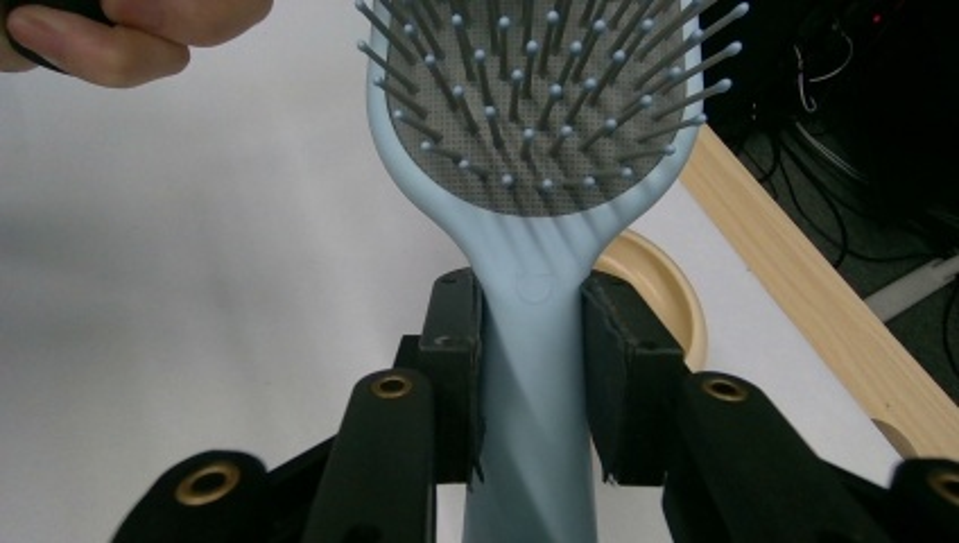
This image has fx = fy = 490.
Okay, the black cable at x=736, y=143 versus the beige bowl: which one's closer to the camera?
the beige bowl

